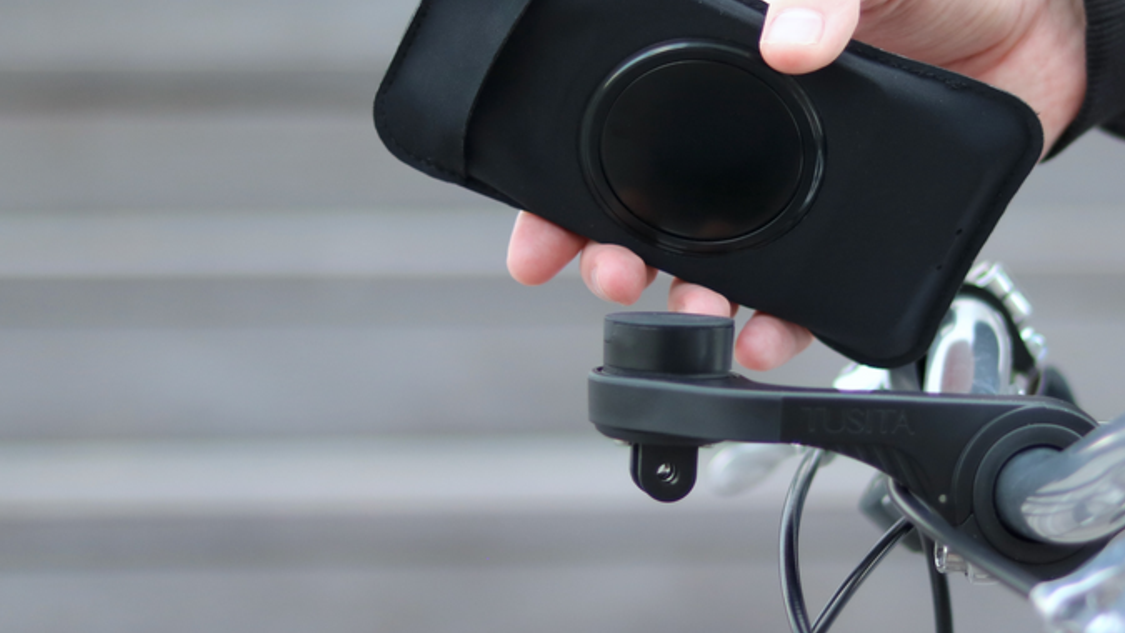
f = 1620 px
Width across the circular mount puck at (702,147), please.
6.2 centimeters.

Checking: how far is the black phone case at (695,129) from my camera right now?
41.1 centimeters.

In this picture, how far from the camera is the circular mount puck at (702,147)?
41.2 centimeters.

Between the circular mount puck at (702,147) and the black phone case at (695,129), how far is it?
0.5 centimeters.

